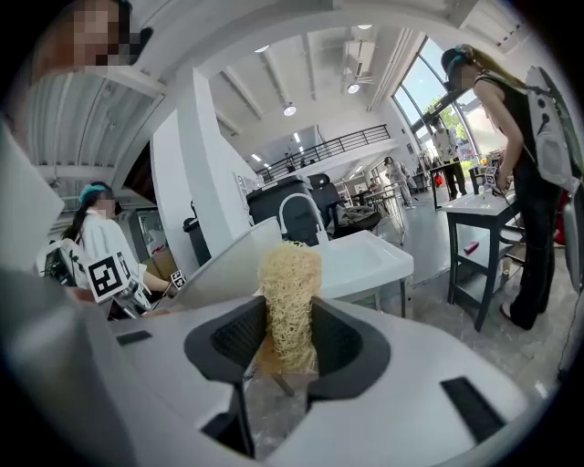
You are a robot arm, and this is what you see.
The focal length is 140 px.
(1) Locate the scrubber and estimate the distance from the camera (cm).
Solution: [288, 296], 9cm
